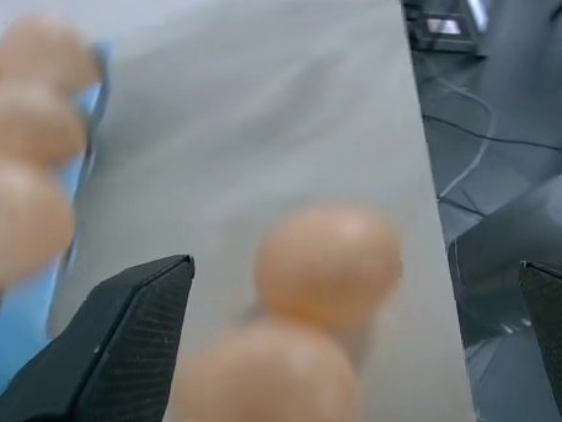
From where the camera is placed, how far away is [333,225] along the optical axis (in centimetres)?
14.2

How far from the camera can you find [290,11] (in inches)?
12.38

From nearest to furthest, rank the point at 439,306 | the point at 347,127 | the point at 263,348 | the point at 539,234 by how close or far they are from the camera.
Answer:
the point at 263,348, the point at 439,306, the point at 347,127, the point at 539,234

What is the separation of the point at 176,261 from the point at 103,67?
0.15 meters

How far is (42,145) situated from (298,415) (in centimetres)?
12.0

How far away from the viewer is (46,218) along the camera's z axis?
0.14 m

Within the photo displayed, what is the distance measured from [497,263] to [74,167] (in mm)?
325

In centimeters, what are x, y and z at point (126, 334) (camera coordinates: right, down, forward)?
(-2.2, 1.7, 6.9)

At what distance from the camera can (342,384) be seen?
12.1 cm

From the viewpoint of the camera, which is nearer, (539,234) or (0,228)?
(0,228)

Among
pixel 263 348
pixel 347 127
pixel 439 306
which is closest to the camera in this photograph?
pixel 263 348

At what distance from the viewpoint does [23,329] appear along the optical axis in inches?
5.18

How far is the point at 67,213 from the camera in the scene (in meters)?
0.15

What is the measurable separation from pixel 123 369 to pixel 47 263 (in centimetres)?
8.5

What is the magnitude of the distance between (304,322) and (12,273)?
0.08 m

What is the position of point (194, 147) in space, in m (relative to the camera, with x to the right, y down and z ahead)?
(-0.039, -0.029, 0.230)

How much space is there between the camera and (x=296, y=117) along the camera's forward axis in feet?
0.80

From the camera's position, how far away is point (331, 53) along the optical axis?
0.928 ft

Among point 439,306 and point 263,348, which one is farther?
point 439,306

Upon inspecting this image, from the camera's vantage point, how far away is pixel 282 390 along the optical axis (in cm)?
11.4

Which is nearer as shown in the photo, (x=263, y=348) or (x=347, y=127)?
(x=263, y=348)

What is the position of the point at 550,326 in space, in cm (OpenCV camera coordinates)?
(5.1, 2.2, 8.6)

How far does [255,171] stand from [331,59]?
9.9 cm
